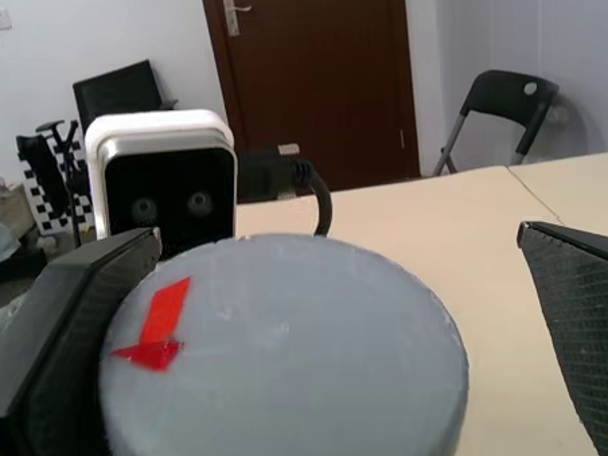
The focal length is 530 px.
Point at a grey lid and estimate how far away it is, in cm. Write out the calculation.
Location: (308, 398)
Edge pixels: (100, 376), (467, 376)
Apparent size = 467 - 100 = 367 px
Physical size ≈ 4.6 cm
Depth = focal length · physical size / apparent size = 530 · 4.6 / 367 = 6.6 cm
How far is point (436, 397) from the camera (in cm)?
6.4
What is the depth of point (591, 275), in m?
0.078
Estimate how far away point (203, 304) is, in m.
0.075
